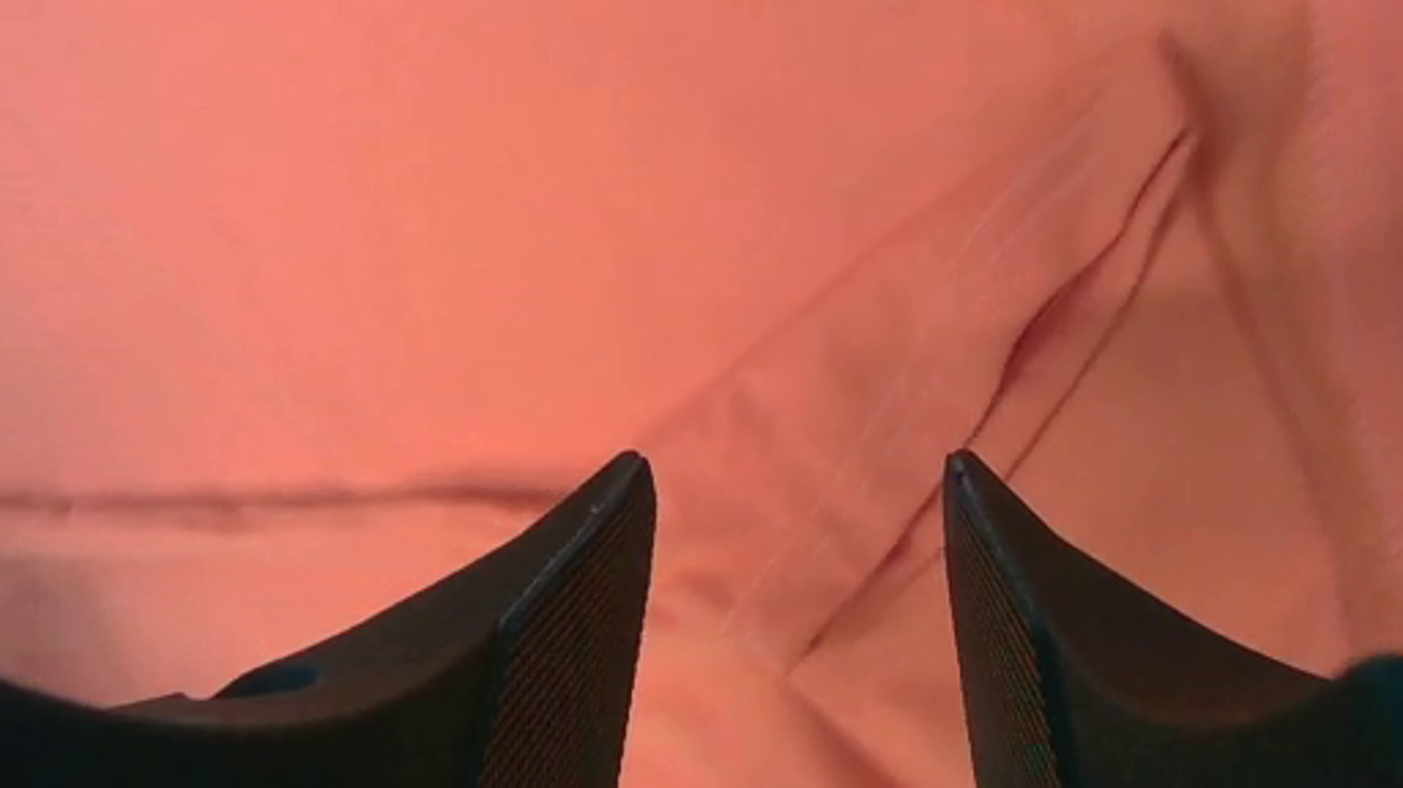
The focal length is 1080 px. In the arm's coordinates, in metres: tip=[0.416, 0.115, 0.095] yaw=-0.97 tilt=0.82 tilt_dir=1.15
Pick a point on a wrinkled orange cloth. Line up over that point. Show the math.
Wrinkled orange cloth: at (802, 83)
Spot straight below the gripper: (994, 362)
Offset right in the image ≈ -0.042 m
Offset up in the image ≈ 0.055 m
Image right, in the arm's axes = (cos(yaw), sin(yaw)) = (cos(-0.97), sin(-0.97)) = (0.565, -0.825)
Image up, in the arm's axes = (-sin(yaw), cos(yaw)) = (0.825, 0.565)
Move = offset right × image right + offset up × image up = -0.042 × (0.565, -0.825) + 0.055 × (0.825, 0.565) = (0.022, 0.066) m
Goal = tip + move = (0.416, 0.115) + (0.022, 0.066) = (0.438, 0.181) m
Distance to move = √(0.022² + 0.066²) = 0.070 m
Already lined up (within 0.02 m)? 0.070 ≥ 0.02, so no
